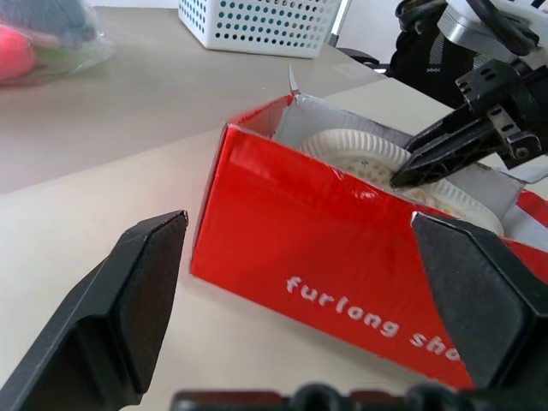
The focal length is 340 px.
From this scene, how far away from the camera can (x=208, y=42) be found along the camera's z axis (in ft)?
1.505

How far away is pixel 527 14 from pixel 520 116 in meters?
0.050

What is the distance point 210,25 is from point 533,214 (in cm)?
42.6

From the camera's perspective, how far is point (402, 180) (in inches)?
8.66

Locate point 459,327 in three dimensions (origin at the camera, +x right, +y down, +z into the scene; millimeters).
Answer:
(44, 29, 79)

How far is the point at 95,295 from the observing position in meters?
0.063

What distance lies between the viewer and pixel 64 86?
288 millimetres

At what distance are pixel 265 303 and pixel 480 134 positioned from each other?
0.155 meters

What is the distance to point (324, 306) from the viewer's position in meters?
0.162

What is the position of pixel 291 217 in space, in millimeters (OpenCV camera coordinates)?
(7, 5, 144)

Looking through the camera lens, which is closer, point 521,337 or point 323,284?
point 521,337

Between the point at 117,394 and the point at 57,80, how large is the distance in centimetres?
31.3

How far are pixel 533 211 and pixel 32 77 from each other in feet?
1.249

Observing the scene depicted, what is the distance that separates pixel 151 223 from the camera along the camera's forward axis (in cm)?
8.8

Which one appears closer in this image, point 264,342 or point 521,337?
point 521,337

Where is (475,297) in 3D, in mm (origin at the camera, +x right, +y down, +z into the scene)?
(44, 20, 73)

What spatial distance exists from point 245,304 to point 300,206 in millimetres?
64

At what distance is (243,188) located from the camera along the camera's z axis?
143 millimetres

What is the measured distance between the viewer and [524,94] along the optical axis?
176 millimetres

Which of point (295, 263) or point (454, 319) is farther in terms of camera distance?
point (295, 263)

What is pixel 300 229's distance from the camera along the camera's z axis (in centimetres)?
14.6
